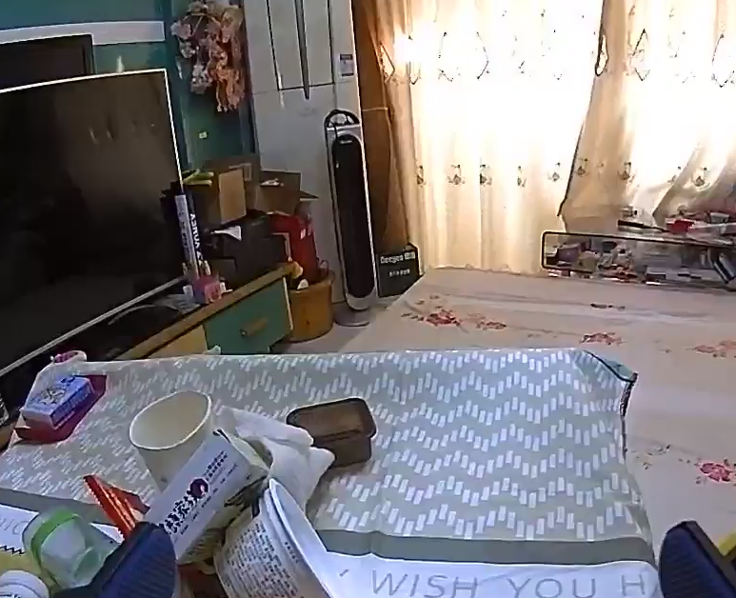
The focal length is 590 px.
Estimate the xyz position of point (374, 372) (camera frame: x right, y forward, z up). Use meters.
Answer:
(0.006, 0.576, -0.073)

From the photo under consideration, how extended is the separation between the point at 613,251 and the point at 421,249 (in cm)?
103.8

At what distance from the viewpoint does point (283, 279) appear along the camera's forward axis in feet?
7.964

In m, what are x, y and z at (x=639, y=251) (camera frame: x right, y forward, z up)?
(1.220, 2.452, 0.237)

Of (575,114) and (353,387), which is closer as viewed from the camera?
(353,387)

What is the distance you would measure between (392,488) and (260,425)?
112 millimetres

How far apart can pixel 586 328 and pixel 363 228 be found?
1.143 meters

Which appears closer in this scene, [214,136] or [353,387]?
[353,387]

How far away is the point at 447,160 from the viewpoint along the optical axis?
9.748 feet

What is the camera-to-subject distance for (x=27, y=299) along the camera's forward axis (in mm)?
1660

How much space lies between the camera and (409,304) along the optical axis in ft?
7.904

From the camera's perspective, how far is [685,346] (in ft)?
5.712

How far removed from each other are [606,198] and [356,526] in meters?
2.696

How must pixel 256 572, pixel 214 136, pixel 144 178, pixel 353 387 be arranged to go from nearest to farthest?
pixel 256 572, pixel 353 387, pixel 144 178, pixel 214 136

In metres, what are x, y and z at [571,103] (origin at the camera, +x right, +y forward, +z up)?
(0.967, 2.626, 0.976)

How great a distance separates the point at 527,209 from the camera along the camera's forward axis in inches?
113.38

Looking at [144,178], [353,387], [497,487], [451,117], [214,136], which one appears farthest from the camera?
[451,117]

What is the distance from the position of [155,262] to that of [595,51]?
217.5 cm

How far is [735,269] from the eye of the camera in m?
2.175

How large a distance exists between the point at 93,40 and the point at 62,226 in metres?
0.830

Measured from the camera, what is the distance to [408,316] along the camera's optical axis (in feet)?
7.417

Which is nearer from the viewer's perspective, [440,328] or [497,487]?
[497,487]

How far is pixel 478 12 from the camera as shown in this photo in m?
2.646
